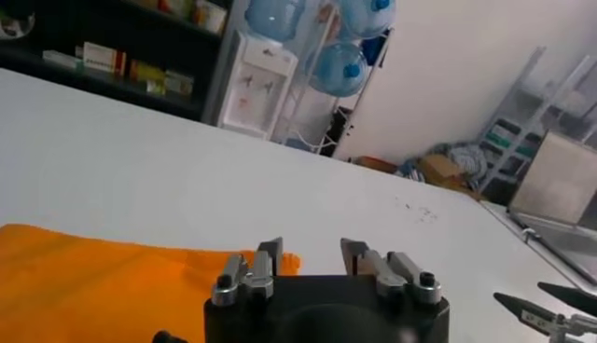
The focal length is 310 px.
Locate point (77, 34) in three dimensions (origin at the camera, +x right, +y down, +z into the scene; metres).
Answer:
(-1.115, -0.699, 1.513)

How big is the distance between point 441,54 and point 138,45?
188.5cm

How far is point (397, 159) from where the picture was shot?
2485 millimetres

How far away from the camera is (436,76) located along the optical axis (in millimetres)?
2163

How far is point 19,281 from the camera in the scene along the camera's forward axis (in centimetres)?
23.4

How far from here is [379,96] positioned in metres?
2.150

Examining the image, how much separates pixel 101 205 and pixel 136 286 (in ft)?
0.421

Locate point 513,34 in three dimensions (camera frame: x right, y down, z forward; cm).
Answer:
(148.6, -97.4, 212.0)

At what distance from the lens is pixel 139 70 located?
62.58 inches

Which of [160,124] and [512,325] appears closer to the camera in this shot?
[512,325]

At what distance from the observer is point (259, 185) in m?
0.507

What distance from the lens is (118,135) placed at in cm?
46.9

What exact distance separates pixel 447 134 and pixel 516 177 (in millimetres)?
699

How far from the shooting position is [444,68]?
2142 mm

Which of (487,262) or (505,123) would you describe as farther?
(505,123)

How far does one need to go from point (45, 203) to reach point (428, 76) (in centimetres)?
229.0

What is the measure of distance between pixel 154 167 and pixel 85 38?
5.102 ft

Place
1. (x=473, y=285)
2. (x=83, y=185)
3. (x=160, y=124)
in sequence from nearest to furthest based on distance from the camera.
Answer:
1. (x=83, y=185)
2. (x=473, y=285)
3. (x=160, y=124)

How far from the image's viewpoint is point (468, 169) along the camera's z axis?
2354mm

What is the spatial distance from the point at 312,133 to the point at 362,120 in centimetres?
39.5

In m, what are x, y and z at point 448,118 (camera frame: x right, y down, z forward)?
(1.146, -0.432, 2.378)

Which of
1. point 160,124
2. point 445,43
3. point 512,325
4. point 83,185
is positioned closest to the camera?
point 83,185

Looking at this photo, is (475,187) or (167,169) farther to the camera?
(475,187)
